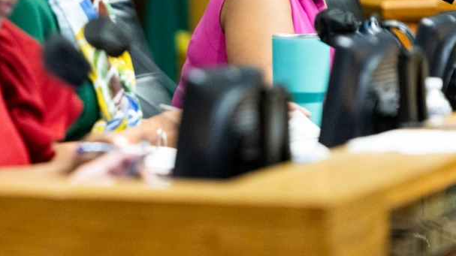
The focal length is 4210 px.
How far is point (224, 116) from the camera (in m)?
4.66
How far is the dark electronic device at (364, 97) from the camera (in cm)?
487.3
